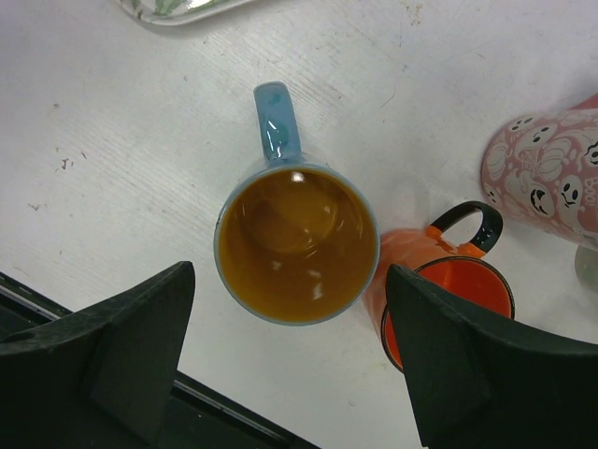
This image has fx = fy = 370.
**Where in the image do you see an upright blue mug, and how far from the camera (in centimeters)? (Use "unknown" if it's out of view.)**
column 297, row 245, 29.5 centimetres

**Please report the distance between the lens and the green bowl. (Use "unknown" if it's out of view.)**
unknown

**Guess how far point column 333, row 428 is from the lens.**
35.1 centimetres

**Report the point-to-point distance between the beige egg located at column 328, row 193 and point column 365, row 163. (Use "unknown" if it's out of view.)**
unknown

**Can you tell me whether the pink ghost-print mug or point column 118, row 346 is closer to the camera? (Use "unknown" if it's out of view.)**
point column 118, row 346

